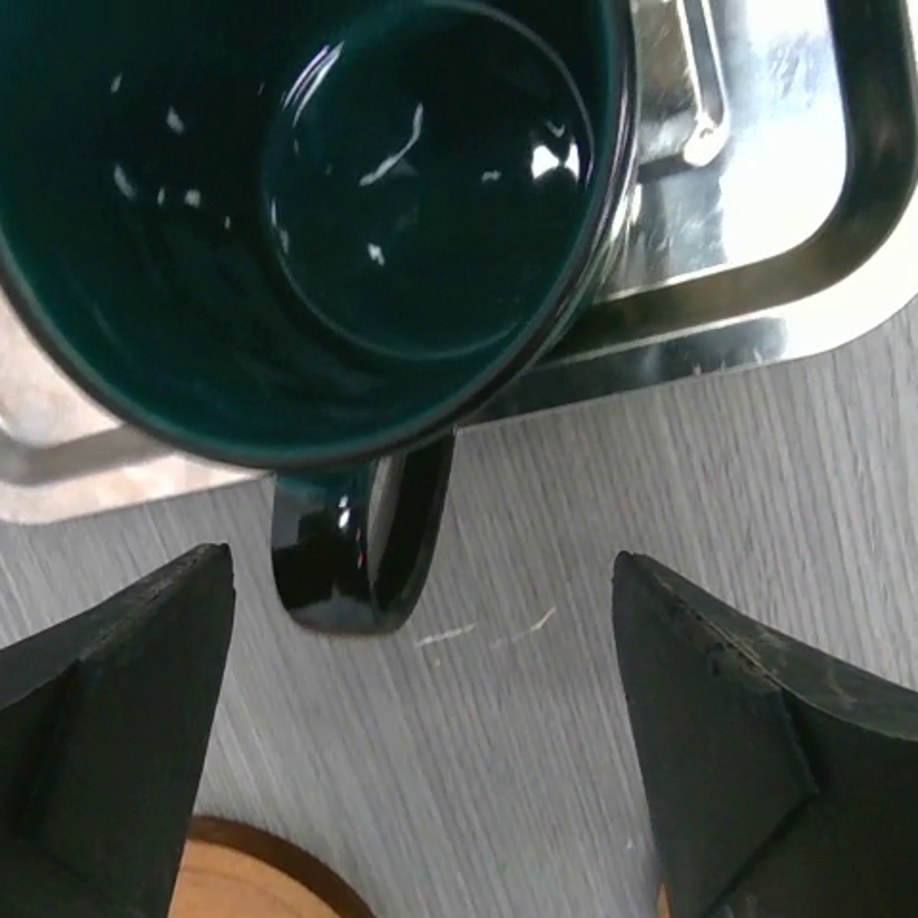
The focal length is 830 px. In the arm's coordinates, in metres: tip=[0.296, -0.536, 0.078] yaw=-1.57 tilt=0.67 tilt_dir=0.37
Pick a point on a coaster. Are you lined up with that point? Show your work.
Coaster: at (251, 878)
Where the gripper would land, going straight down: (419, 563)
Gap right in the picture ~ -0.065 m
Gap up in the picture ~ -0.121 m
Picture right, in the arm's axes = (cos(yaw), sin(yaw)) = (cos(-1.57), sin(-1.57)) = (0.001, -1.000)
Picture up, in the arm's axes = (-sin(yaw), cos(yaw)) = (1.000, 0.001)
Move = gap right * picture right + gap up * picture up = -0.065 * (0.001, -1.000) + (-0.121) * (1.000, 0.001) = (-0.121, 0.065) m
New position = tip + move = (0.296, -0.536) + (-0.121, 0.065) = (0.175, -0.471) m
Length of the move = sqrt((-0.121)**2 + 0.065**2) = 0.137 m
Lined up (within 0.02 m)? 0.137 >= 0.02, so no
